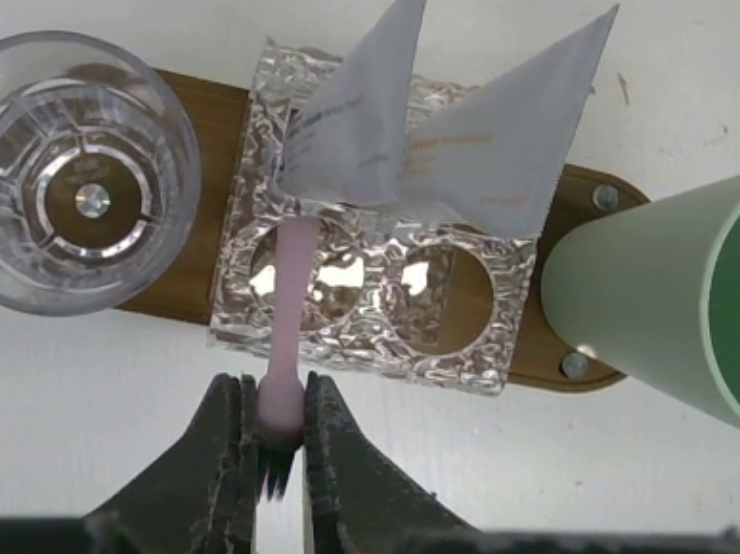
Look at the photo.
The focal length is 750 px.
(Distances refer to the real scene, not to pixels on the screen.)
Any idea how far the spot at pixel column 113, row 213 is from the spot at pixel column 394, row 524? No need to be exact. 10 inches
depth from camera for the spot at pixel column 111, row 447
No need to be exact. 13 inches
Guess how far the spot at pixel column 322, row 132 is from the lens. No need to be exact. 8 inches
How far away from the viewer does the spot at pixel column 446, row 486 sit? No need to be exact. 14 inches
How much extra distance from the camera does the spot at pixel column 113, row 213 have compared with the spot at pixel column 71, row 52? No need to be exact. 3 inches
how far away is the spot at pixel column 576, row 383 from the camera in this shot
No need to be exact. 14 inches
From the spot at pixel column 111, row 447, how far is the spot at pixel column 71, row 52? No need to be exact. 7 inches
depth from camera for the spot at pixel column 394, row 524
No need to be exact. 3 inches
